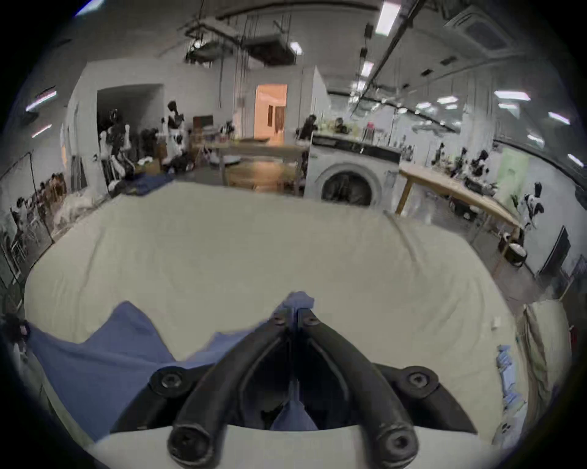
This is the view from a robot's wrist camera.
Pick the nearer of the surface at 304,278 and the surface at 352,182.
The surface at 304,278 is in front.
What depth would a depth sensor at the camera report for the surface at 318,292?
Close to 0.347 m.
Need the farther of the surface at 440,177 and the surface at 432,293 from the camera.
the surface at 440,177
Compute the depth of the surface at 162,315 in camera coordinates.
0.251 m or so.
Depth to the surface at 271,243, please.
Roughly 0.473 m from the viewpoint.
